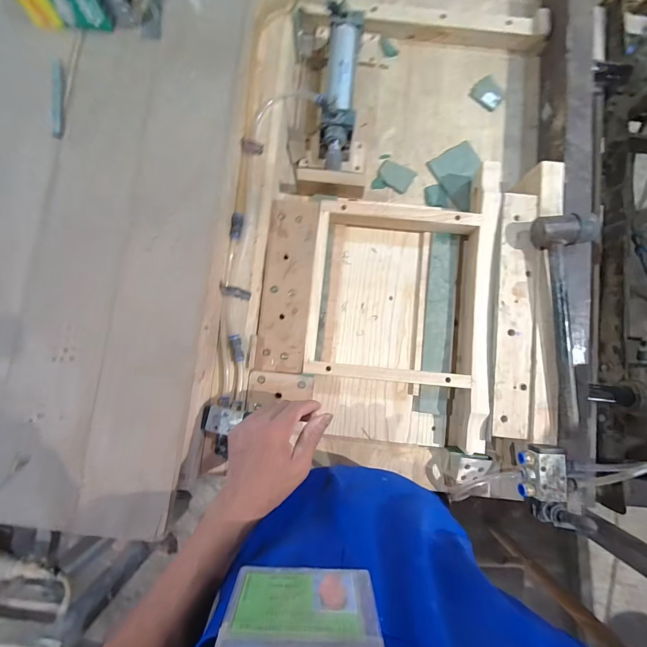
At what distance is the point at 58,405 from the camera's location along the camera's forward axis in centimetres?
42.1

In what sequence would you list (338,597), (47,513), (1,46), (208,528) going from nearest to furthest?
(338,597)
(208,528)
(47,513)
(1,46)

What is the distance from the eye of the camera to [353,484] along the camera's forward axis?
41.3 centimetres

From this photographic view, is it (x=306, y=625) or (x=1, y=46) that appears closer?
(x=306, y=625)

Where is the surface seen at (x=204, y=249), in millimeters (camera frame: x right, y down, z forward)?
(-168, -104, 461)

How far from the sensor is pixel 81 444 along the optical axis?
0.414 m

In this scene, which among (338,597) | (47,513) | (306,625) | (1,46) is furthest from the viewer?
(1,46)

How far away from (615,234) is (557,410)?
0.367 metres

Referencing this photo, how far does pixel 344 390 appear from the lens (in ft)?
1.875

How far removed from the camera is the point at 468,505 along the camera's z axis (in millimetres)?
1352

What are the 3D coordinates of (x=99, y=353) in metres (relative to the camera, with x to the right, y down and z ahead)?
(-0.284, 0.038, 0.414)

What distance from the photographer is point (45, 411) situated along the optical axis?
42.1 centimetres

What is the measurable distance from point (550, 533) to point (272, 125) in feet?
5.723

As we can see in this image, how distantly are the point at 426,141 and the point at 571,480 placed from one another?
0.627 meters

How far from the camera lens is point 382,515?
1.185ft

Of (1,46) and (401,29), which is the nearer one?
(1,46)

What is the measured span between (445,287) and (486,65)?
0.466 metres

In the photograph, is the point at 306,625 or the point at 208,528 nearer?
the point at 306,625

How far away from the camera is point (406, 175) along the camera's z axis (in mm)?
626

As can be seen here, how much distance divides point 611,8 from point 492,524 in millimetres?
1579

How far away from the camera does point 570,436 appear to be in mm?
493

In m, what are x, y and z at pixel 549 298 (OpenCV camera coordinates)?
(0.359, -0.039, 0.518)

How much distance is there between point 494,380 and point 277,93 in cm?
58.8
